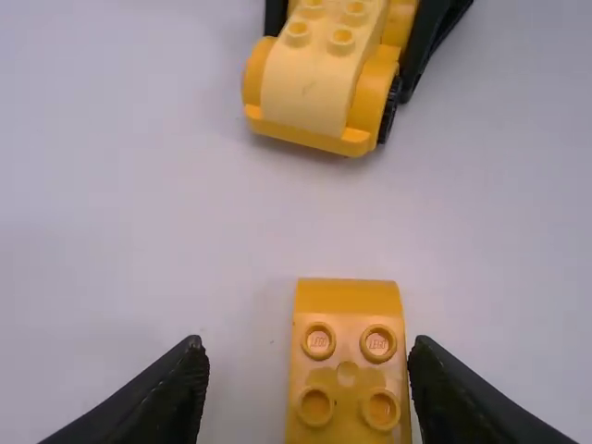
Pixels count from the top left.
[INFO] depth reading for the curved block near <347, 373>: 9.4 cm
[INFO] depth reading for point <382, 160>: 15.1 cm
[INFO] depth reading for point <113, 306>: 12.9 cm
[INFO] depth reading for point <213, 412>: 11.2 cm
